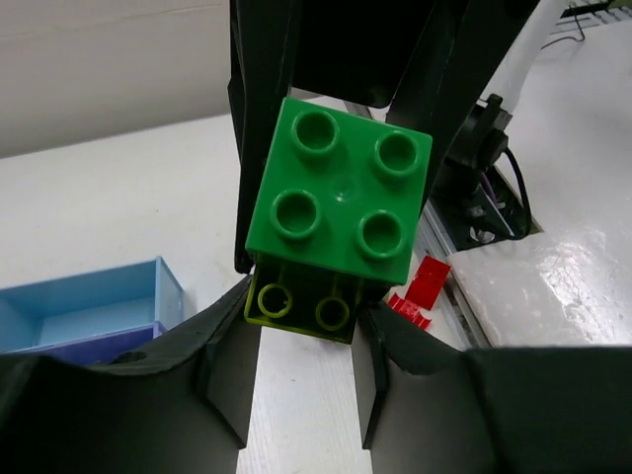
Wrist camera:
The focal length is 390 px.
Please identify which of the point at (331,174) and the point at (595,98) is nearest the camera.
Answer: The point at (331,174).
Give the depth of the point at (63,331) relative to the camera.
Answer: Around 16.7 inches.
Compare the point at (570,34) with the point at (137,217): which one is closer to the camera?
Answer: The point at (137,217).
depth of the point at (179,109)
Answer: Around 25.9 inches.
Guess how far the point at (12,111) is from the lens.
Answer: Around 23.4 inches.
